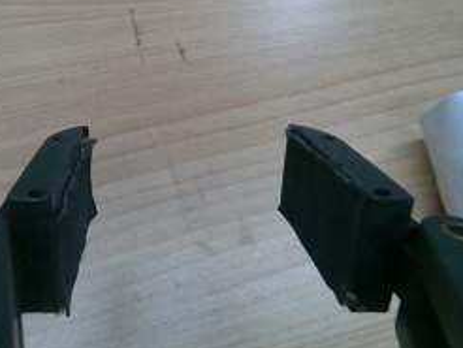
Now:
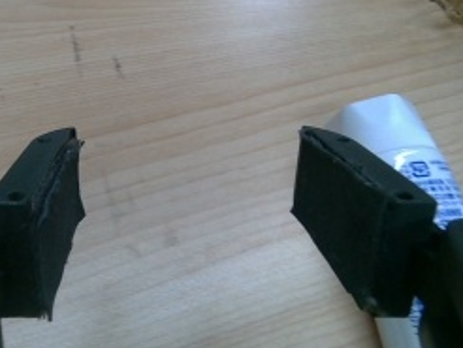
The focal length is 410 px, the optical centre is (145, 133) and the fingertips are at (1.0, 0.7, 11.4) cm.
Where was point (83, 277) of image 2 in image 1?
[152, 274]
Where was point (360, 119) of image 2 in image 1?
out of view
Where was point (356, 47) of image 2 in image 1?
[445, 35]
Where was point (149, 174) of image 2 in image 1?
[220, 165]
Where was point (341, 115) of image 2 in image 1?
[444, 106]
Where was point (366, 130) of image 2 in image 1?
out of view
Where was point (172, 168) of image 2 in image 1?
[244, 160]
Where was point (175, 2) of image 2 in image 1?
out of view
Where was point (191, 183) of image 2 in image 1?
[266, 176]
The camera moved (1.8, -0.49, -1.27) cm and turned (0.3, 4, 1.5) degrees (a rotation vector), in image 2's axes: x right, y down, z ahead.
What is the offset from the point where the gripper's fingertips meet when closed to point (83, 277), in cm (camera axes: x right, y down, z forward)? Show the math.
Match in image 1: (152, 274)
Lens distortion: small
With the camera's turn undone = (152, 274) rotated by (-0.3, -4, -1.5) degrees = (127, 277)
Shift in x = 127 - 83 = 44 px
Pixels from centre = 127 - 145 = -18 px
Depth = (focal length * move right - pixels from centre * move ahead) / shift = (410 * 1.8 - (-18) * (-1.27)) / 44 = (738 - 22.86) / 44 = 715.14 / 44 = 16.3 cm
Right of the camera = (x - centre x) * depth / focal length = (83 - 145) * 16.3 / 410 = -2.5 cm
Down from the camera = (y - centre y) * depth / focal length = (277 - 133) * 16.3 / 410 = 5.7 cm
Offset = (right, down, depth) - fingertips = (-2.5, 5.7, 16.3) - (1.0, 0.7, 11.4) = (-3.5, 5.0, 4.9) cm
Between the fingers? no
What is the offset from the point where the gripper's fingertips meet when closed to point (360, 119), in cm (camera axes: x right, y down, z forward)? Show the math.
Match in image 1: out of view, so can't triangulate
Depth ≈ 16.6 cm
Right of the camera = (x - centre x) * depth / focal length = (360 - 145) * 16.6 / 410 = 8.7 cm
Down from the camera = (y - centre y) * depth / focal length = (119 - 133) * 16.6 / 410 = -0.6 cm
Offset = (right, down, depth) - fingertips = (8.7, -0.6, 16.6) - (1.0, 0.7, 11.4) = (7.7, -1.3, 5.2) cm
Between the fingers? no
